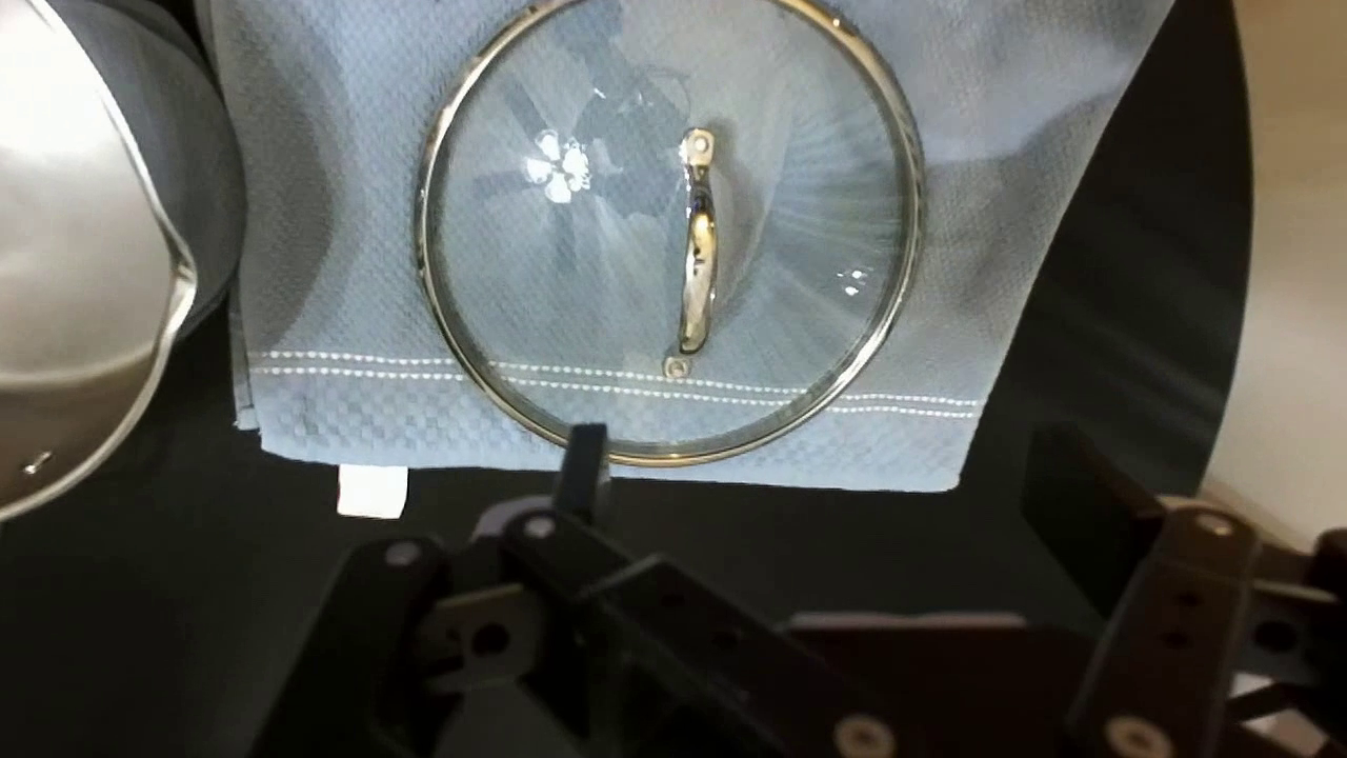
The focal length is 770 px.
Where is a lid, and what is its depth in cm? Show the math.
Position in the image: (670, 196)
Opposite edges: (418, 232), (918, 232)
Apparent size = 918 - 418 = 500 px
True size: about 25.7 cm
Distance from the camera = focal length * true size / apparent size = 770 * 25.7 / 500 = 39.6 cm
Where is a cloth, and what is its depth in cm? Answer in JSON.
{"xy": [339, 70], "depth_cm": 34.1}
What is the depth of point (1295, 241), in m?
0.51
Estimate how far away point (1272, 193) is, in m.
0.48
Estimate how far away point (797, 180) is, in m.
0.40
